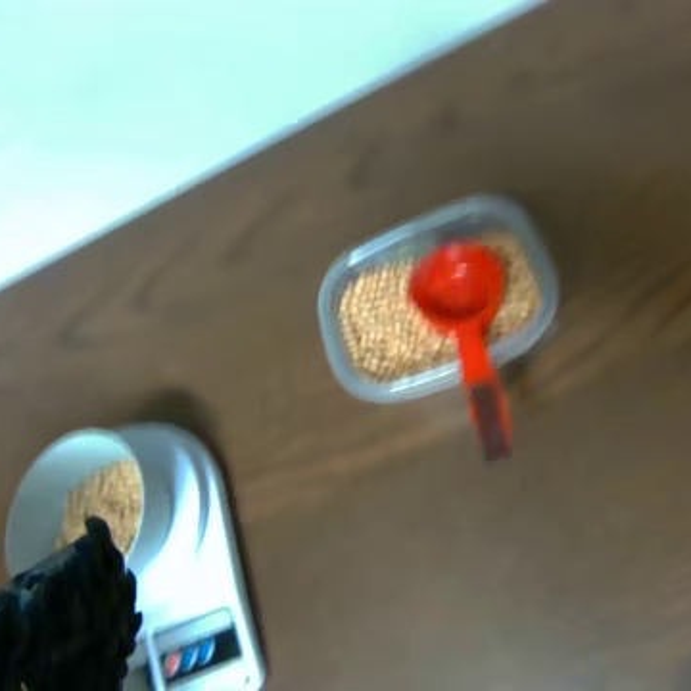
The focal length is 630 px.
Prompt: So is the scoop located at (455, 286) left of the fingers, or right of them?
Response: right

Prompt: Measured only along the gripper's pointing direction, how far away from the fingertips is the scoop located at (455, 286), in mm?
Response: 332

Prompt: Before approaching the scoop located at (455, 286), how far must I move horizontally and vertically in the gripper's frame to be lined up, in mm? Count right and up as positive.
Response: [26, -72]

